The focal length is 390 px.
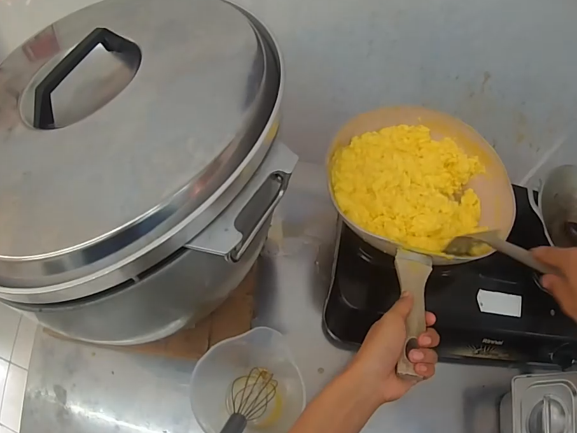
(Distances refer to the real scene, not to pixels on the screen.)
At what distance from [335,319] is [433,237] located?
214 millimetres

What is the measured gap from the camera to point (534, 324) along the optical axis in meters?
0.572

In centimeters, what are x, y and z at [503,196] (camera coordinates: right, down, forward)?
(35.3, -4.0, 57.9)

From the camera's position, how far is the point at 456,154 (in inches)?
25.29

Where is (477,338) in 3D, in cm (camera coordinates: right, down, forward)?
(32.3, 20.9, 59.4)

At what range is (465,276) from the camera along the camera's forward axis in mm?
616

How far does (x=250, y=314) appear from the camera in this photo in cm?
69.7

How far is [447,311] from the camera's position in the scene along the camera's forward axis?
62.4 cm

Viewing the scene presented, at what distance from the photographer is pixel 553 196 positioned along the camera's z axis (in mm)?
635

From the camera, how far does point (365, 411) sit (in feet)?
1.146

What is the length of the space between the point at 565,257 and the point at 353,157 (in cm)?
37.7

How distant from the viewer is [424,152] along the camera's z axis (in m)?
0.651

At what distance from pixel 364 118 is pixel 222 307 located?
41.6 centimetres

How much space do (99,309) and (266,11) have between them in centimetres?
67.4

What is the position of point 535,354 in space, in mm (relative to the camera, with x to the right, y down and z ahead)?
(457, 256, 592)

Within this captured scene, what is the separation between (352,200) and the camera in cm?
58.8
